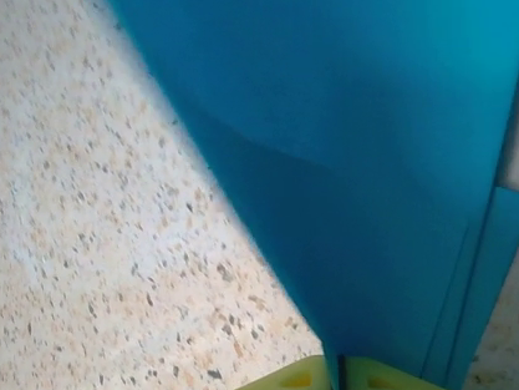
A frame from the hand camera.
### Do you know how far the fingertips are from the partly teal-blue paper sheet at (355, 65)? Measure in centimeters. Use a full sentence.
The gap between the jaw tips and the partly teal-blue paper sheet at (355, 65) is about 6 cm.

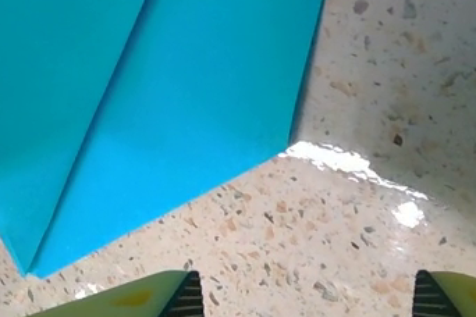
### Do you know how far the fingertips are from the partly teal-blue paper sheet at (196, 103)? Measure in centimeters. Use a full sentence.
The gap between the jaw tips and the partly teal-blue paper sheet at (196, 103) is about 6 cm.

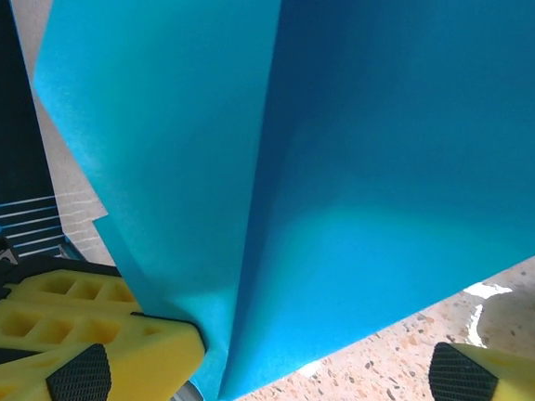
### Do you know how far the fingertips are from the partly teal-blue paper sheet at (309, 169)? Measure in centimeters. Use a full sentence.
The gap between the jaw tips and the partly teal-blue paper sheet at (309, 169) is about 5 cm.

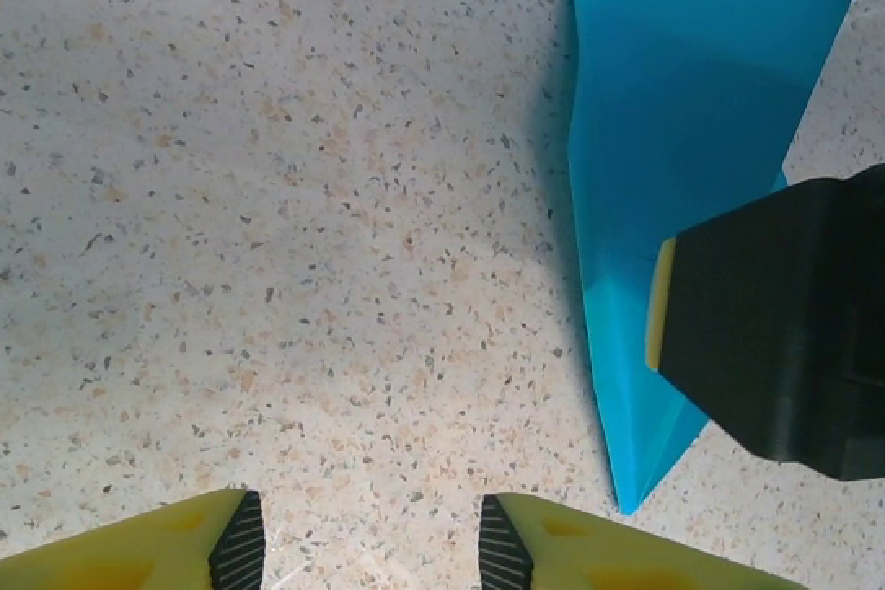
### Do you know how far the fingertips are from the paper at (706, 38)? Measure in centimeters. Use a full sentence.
The gap between the jaw tips and the paper at (706, 38) is about 22 cm.

